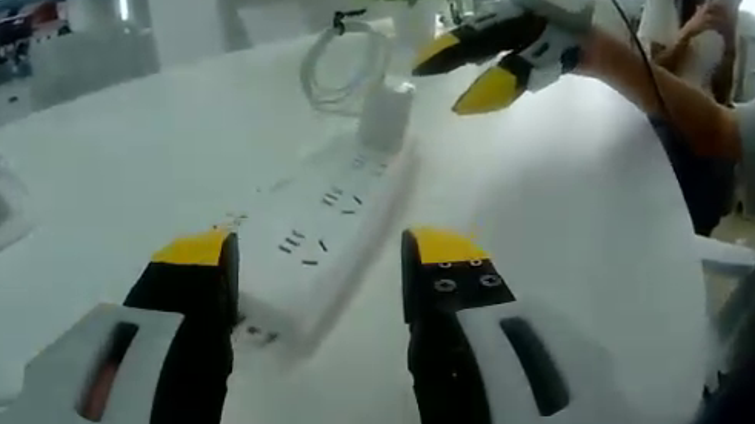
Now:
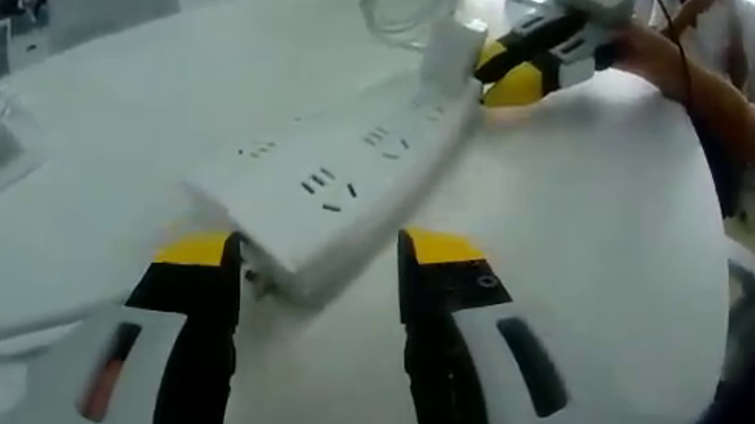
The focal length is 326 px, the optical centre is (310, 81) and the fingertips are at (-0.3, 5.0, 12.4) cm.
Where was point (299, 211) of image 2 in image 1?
[282, 268]
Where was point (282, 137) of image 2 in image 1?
[254, 207]
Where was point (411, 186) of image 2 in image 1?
[370, 236]
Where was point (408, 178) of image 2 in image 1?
[367, 230]
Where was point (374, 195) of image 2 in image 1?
[341, 248]
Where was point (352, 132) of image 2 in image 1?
[313, 196]
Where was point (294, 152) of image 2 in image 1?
[266, 220]
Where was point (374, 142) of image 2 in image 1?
[331, 202]
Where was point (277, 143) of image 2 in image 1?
[249, 215]
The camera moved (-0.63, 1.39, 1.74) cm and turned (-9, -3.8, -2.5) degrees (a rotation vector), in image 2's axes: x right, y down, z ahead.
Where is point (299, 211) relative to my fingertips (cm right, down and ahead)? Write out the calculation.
In image 1: (282, 268)
Lens distortion: too large to triangulate
Depth ≈ 12.8 cm
Right of the camera ≈ -0.5 cm
Down from the camera ≈ 5.4 cm
Offset = (right, down, depth) - fingertips = (-0.5, 5.4, 12.8) - (-0.3, 5.0, 12.4) = (-0.2, 0.4, 0.4) cm
Between the fingers? yes
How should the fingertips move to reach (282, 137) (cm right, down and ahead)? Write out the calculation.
In image 1: (254, 207)
Lens distortion: too large to triangulate
Depth ≈ 17.6 cm
Right of the camera = (x - centre x) * depth / focal length = (282 - 310) * 17.6 / 326 = -1.5 cm
Down from the camera = (y - centre y) * depth / focal length = (137 - 81) * 17.6 / 326 = 3.0 cm
Offset = (right, down, depth) - fingertips = (-1.5, 3.0, 17.6) - (-0.3, 5.0, 12.4) = (-1.2, -2.0, 5.2) cm
Between the fingers? no
